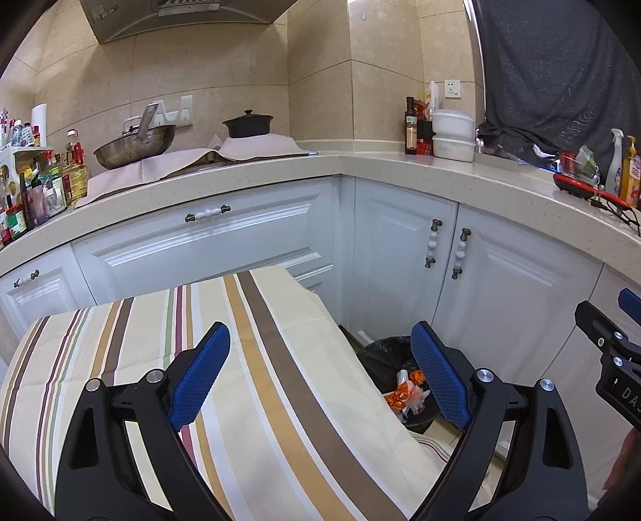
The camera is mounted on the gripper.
[request] What's the additional depth of point (295,222) compared with the striped cloth at pixel (256,360)?
[reply] 16.6 in
[request] Nearer to camera: point (185,166), or point (294,214)?
[reply] Point (185,166)
[request] How far does point (294,214) sit from the striped cloth at pixel (256,360)?
[reply] 19.3 in
[request] what is distance of point (426,245) to the camera
[reply] 22.2 in
[request] Tell which is farther away: point (314,440) or point (518,234).
[reply] Point (518,234)
[request] How far into the scene is point (380,65), counting from the camera?
[reply] 28.8 in
